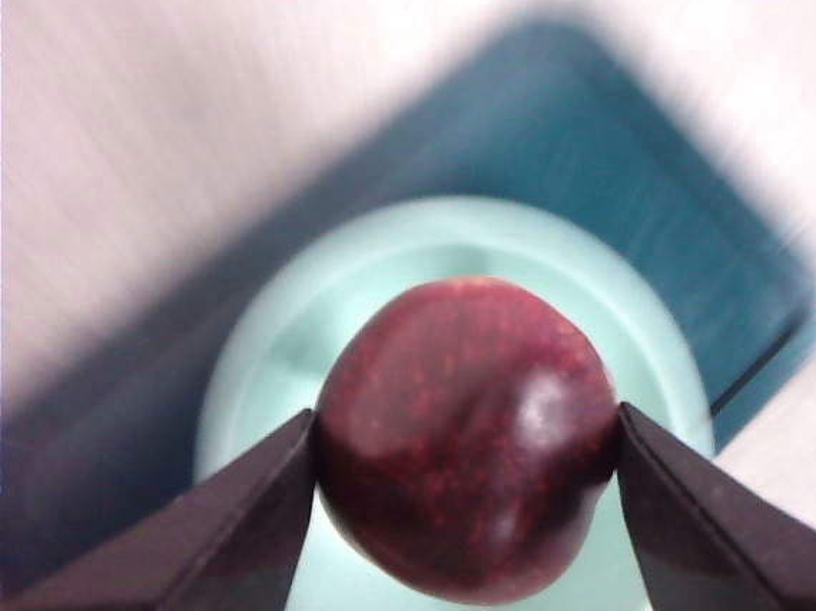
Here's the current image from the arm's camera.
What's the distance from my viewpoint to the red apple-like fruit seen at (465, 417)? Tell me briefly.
The range from the camera to the red apple-like fruit seen at (465, 417) is 10.0 centimeters.
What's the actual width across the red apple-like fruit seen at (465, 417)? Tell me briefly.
The red apple-like fruit seen at (465, 417) is roughly 4.9 centimeters across.
